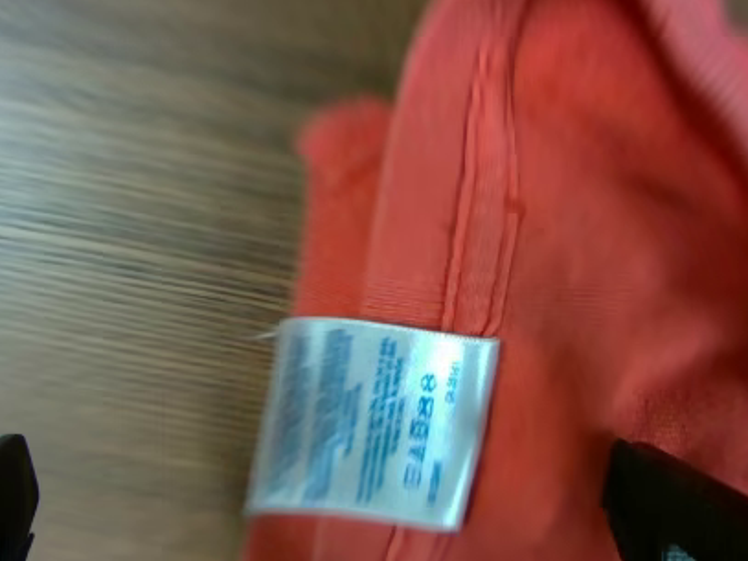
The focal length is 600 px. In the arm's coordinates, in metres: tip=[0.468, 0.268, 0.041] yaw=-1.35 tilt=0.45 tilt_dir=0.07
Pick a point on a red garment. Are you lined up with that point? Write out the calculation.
Red garment: at (622, 197)
Going straight down, the gripper lands at: (321, 410)
Offset right in the image ≈ 0.069 m
Offset up in the image ≈ 0.048 m
Image right, in the arm's axes = (cos(yaw), sin(yaw)) = (cos(-1.35), sin(-1.35)) = (0.219, -0.976)
Image up, in the arm's axes = (-sin(yaw), cos(yaw)) = (0.976, 0.219)
Move = offset right * image right + offset up * image up = 0.069 * (0.219, -0.976) + 0.048 * (0.976, 0.219) = (0.062, -0.057) m
Goal = tip + move = (0.468, 0.268) + (0.062, -0.057) = (0.530, 0.211) m
Length of the move = sqrt(0.062^2 + (-0.057)^2) = 0.084 m
Lined up (within 0.02 m)? 0.084 >= 0.02, so no
